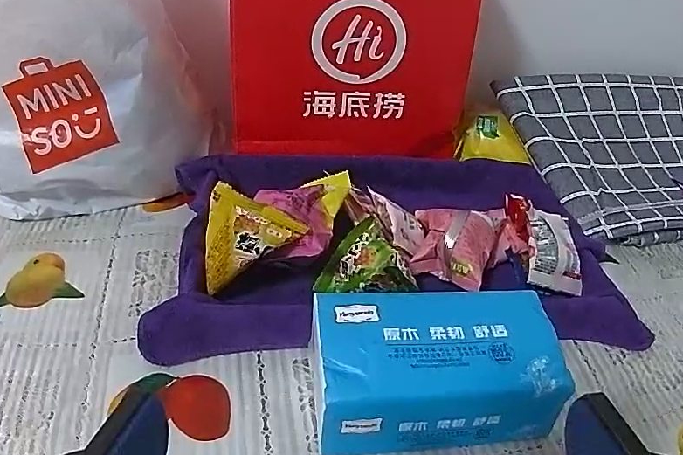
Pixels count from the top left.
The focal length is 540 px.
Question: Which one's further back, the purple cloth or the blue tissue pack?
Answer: purple cloth

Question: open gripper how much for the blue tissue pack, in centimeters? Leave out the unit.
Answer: 9.9

